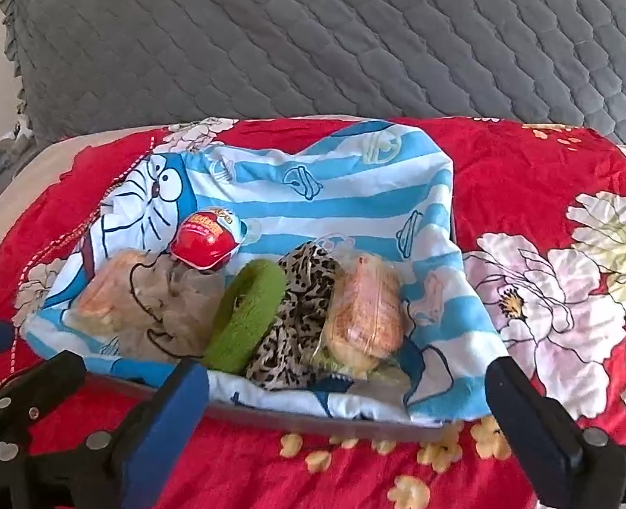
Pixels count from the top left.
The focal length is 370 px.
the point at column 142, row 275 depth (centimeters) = 24.2
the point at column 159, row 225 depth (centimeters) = 33.5
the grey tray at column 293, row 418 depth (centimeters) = 17.0
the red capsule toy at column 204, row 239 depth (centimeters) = 25.8
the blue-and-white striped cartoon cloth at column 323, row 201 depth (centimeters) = 31.6
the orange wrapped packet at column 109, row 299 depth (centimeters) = 24.0
